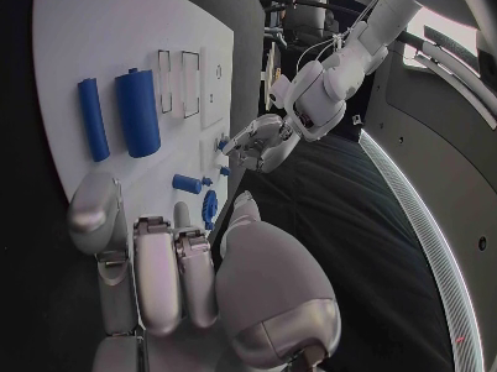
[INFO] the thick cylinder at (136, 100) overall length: 6 centimetres
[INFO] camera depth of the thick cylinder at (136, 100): 11 centimetres
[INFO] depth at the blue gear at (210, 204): 36 centimetres
